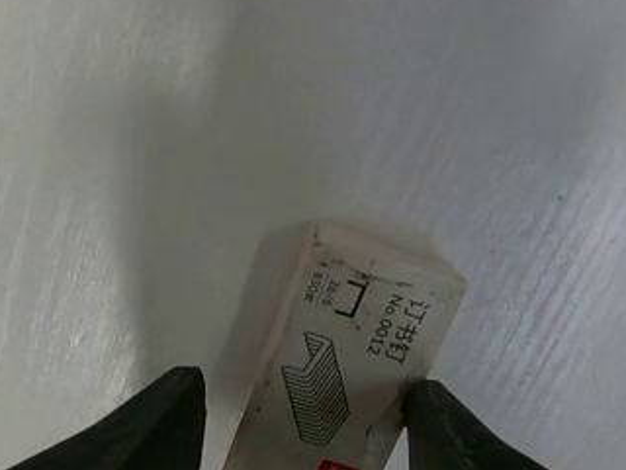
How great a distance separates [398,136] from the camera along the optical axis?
0.146 meters

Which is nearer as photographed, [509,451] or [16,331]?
[509,451]

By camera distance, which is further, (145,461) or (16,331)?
(16,331)

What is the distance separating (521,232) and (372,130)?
0.117 ft

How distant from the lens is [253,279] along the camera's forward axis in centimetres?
15.3

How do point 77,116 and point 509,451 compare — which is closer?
point 509,451

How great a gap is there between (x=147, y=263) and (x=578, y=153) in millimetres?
86

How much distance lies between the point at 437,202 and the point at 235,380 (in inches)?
2.16

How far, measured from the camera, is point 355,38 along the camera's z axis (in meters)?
0.142

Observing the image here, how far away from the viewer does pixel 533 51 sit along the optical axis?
0.469ft

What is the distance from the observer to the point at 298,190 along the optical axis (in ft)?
0.488

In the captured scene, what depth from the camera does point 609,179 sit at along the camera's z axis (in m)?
0.149

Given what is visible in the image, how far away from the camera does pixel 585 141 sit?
0.147 meters

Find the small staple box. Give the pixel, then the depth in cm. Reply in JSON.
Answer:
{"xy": [343, 369], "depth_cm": 14.3}

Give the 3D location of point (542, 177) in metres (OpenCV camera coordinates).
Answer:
(0.044, -0.011, 0.149)

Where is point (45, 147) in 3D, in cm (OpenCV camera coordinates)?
(-5.0, -1.6, 14.6)

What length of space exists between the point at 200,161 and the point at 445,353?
0.063m

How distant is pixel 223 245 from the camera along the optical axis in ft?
0.496
